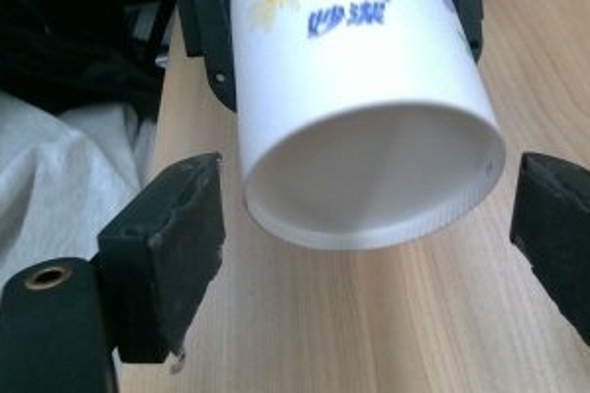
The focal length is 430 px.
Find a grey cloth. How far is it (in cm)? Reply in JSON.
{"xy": [32, 173], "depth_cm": 22.4}
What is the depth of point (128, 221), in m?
0.069
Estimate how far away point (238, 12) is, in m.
0.101
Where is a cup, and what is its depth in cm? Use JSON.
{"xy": [327, 73], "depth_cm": 7.8}
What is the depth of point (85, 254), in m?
0.217
